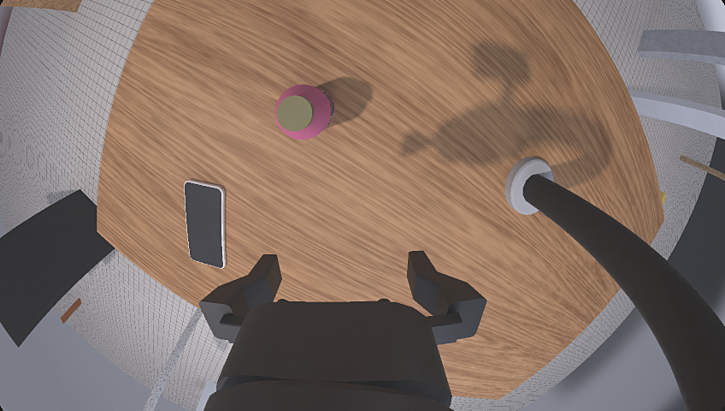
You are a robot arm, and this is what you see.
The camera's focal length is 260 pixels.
(1) I want to know how far the phone at (x=205, y=223) is from the camera.
(A) 343 millimetres
(B) 645 millimetres
(C) 182 millimetres
(D) 1216 millimetres
Solution: (A) 343 millimetres
(2) I want to know how far the bottle at (x=303, y=111) is from the camera.
(A) 195 millimetres
(B) 91 millimetres
(C) 420 millimetres
Solution: (A) 195 millimetres
(3) I want to know how far the point at (x=557, y=102) is from the camera.
(A) 600 millimetres
(B) 299 millimetres
Solution: (B) 299 millimetres
(4) I want to know how far the point at (x=382, y=21) is from the camera.
(A) 260 millimetres
(B) 509 millimetres
Solution: (A) 260 millimetres
(5) I want to know how far the point at (x=226, y=277) is from the camera.
(A) 238 millimetres
(B) 646 millimetres
(C) 392 millimetres
Solution: (C) 392 millimetres
(6) I want to know how far the point at (x=94, y=124) is from the camera.
(A) 916 millimetres
(B) 1760 millimetres
Solution: (A) 916 millimetres
